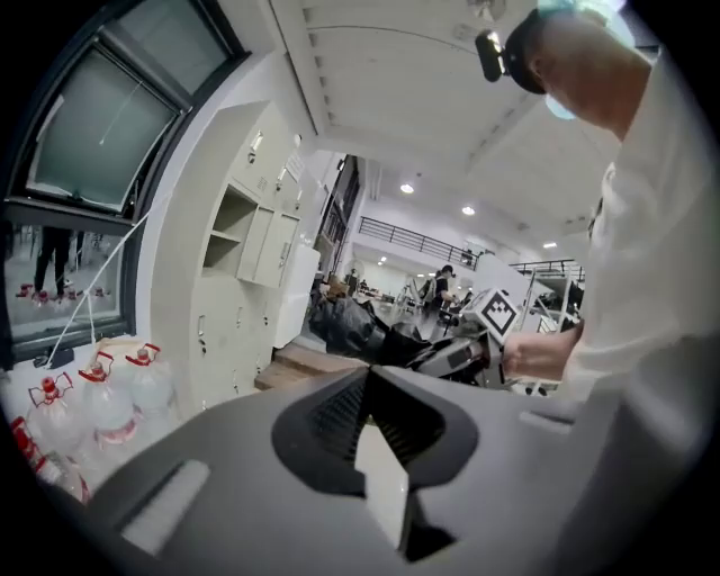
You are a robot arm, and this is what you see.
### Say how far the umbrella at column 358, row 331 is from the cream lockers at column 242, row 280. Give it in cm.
90.5 centimetres

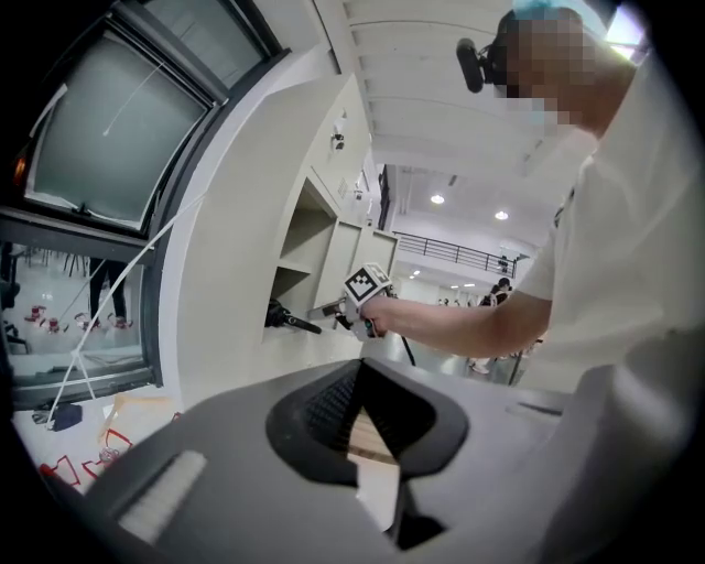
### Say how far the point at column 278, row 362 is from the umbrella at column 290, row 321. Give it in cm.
13.2 centimetres

